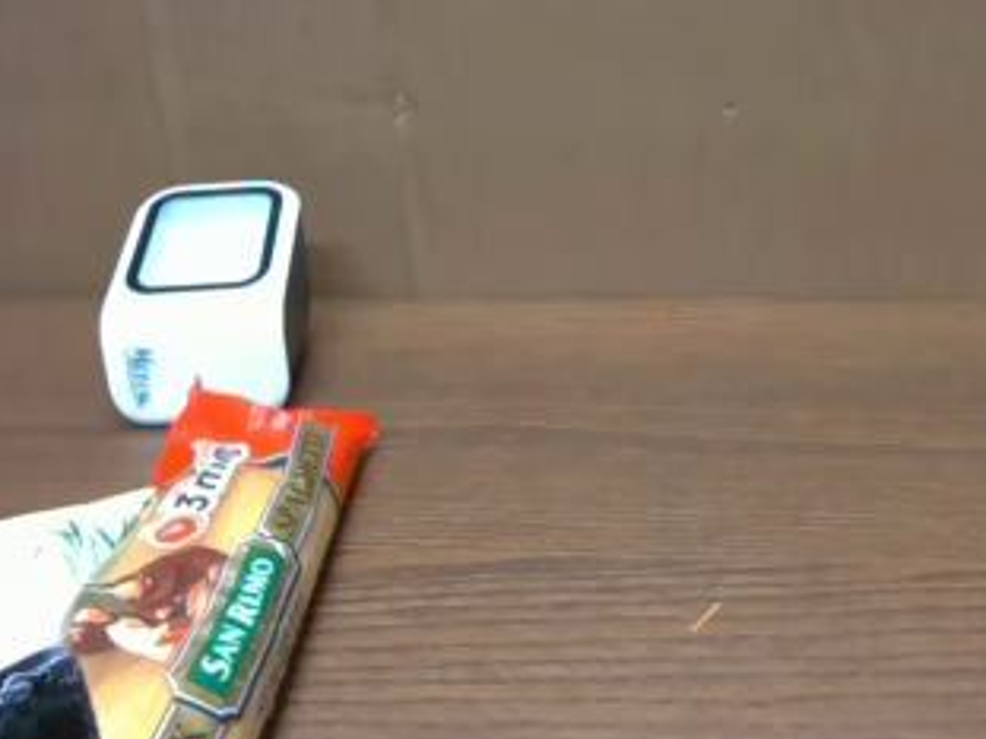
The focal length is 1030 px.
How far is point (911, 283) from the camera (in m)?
0.637
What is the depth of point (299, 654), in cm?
36.9
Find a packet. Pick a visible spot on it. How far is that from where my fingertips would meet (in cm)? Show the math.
Where the fingertips would meet: at (584, 716), depth ~ 9.5 cm
Packet: at (185, 616), depth ~ 33.1 cm
Ahead = object depth - fingertip depth = 33.1 - 9.5 = 23.6 cm
Right of the fingertips ~ -12.9 cm
Down from the fingertips ~ 5.5 cm
Straight-line distance = sqrt(ahead**2 + right**2 + down**2) = sqrt(23.6**2 + (-12.9)**2 + 5.5**2) = 27.5 cm
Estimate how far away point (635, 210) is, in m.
0.632
